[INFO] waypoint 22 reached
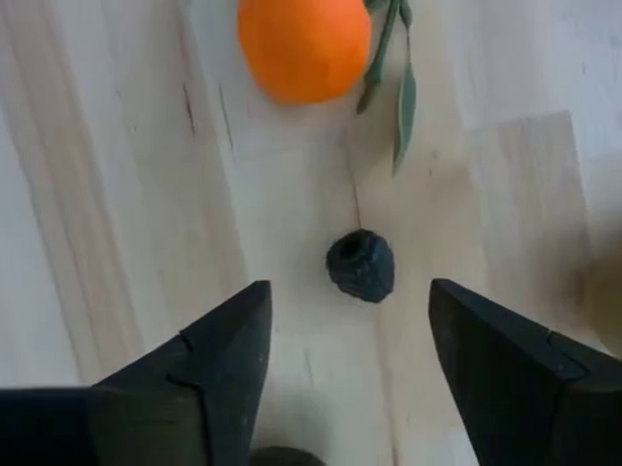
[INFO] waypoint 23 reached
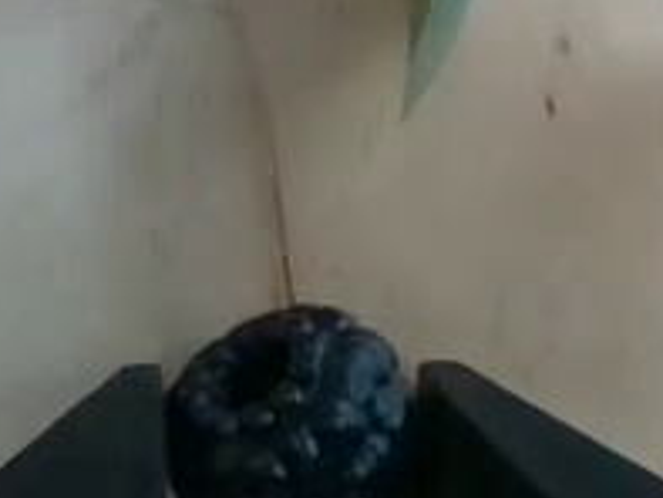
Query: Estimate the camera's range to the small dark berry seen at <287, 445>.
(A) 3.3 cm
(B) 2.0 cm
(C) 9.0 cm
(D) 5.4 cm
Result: C
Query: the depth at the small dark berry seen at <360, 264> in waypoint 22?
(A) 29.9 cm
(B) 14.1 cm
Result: B
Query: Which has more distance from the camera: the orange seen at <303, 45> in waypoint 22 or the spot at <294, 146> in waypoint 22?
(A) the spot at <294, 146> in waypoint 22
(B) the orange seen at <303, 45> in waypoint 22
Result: A
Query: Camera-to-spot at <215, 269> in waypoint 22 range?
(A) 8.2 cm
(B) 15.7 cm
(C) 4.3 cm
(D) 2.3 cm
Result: B
